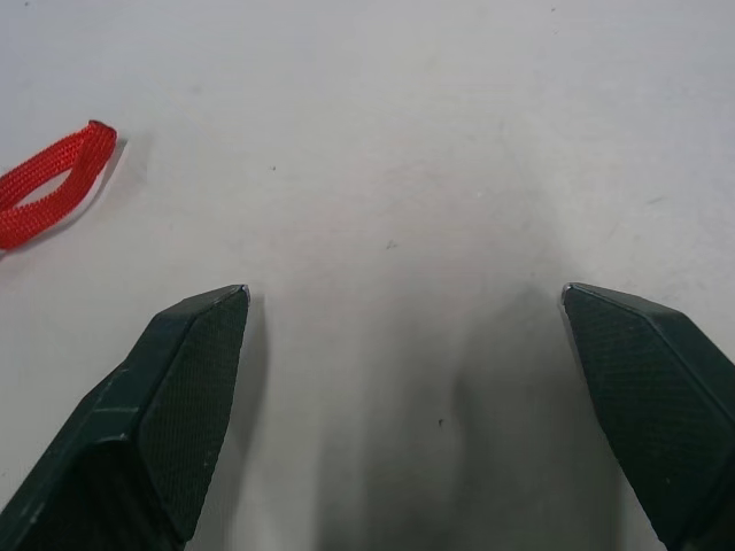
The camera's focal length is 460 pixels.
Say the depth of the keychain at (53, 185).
13.9 cm
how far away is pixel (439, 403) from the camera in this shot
9.4 cm
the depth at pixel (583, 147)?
12.5 cm
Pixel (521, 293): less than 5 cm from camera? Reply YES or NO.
NO
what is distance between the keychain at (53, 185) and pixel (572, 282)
15.2 cm
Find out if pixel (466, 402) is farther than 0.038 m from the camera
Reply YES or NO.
YES
